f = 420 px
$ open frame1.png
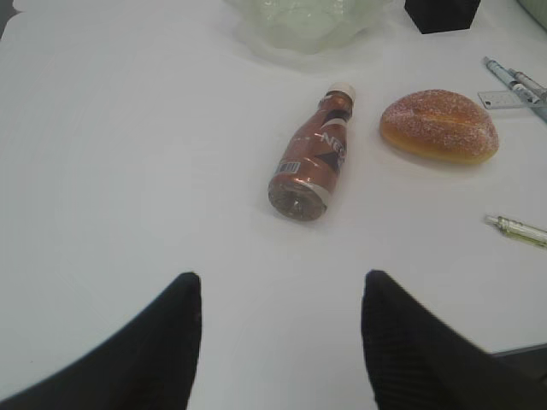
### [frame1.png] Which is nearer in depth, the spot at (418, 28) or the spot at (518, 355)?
The spot at (518, 355).

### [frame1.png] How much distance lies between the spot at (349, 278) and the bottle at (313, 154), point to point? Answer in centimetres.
11.5 cm.

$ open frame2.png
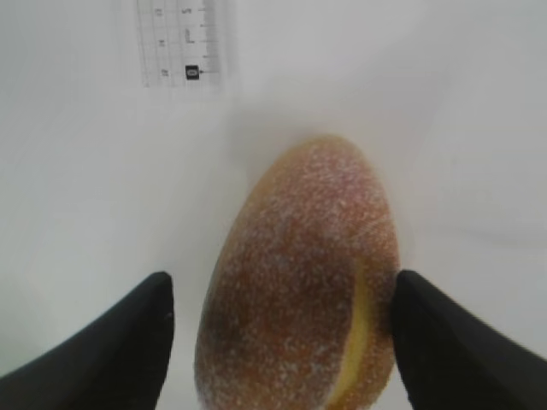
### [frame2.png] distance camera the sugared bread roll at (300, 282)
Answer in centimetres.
10.9 cm.

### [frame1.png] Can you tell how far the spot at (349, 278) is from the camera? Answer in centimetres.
36.8 cm.

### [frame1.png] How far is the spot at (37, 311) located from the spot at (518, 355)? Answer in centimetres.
39.0 cm.

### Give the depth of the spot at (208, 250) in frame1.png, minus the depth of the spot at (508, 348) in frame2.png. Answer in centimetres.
30.5 cm.

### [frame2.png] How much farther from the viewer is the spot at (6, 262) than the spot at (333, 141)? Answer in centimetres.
5.9 cm.

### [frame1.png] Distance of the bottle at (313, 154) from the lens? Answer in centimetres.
38.1 cm.

